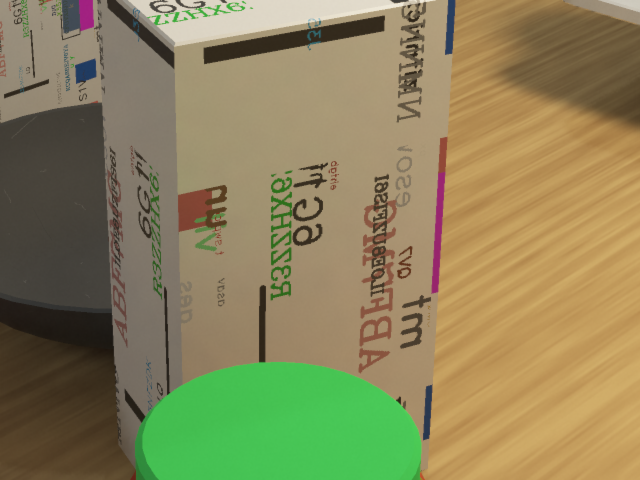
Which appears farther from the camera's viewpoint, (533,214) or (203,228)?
(533,214)

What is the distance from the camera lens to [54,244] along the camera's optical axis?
2.386 ft

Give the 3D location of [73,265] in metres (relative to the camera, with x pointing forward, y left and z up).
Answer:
(0.713, 0.102, -0.011)

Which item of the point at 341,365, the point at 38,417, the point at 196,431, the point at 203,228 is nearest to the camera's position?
the point at 196,431

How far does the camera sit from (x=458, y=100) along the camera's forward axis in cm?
87.3

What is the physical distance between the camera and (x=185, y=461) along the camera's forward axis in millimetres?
440

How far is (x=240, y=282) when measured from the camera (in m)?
0.526

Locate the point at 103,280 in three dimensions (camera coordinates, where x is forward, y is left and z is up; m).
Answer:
(0.703, 0.088, -0.016)

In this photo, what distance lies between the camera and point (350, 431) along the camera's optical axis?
45.2 centimetres

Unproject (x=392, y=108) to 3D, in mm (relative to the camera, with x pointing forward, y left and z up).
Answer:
(524, -22, 40)

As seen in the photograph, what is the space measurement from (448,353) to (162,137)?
20.4 cm

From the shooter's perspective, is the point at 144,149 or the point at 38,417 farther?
the point at 38,417

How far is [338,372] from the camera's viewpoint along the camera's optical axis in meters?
0.477

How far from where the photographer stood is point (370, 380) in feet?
1.868

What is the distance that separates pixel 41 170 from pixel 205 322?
0.794ft

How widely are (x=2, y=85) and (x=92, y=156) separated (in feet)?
0.234

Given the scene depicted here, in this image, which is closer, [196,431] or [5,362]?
[196,431]

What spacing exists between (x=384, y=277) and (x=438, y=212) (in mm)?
27

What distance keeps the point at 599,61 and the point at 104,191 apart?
305 millimetres

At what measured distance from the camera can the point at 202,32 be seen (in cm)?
48.6

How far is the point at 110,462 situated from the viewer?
0.602 meters

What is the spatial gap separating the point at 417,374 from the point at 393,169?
0.265 feet

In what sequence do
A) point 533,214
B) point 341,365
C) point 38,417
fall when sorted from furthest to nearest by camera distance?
1. point 533,214
2. point 38,417
3. point 341,365
